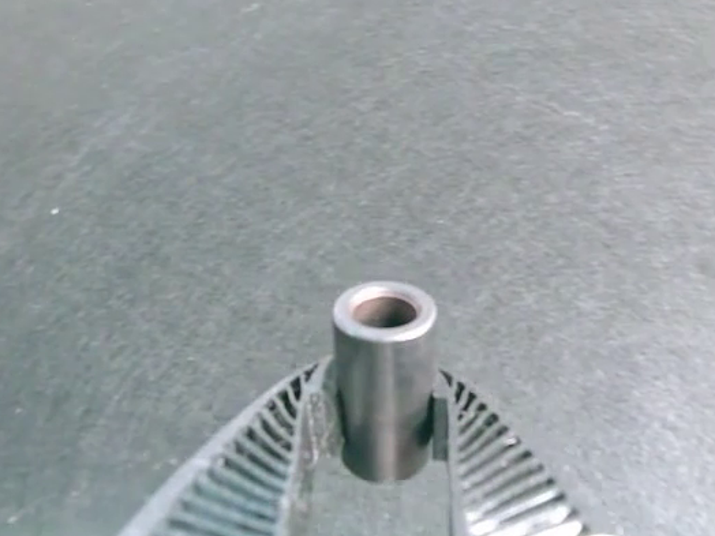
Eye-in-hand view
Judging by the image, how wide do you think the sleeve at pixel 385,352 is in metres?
0.020

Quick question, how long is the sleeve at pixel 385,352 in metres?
0.042

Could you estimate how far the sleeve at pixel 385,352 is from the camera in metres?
0.113

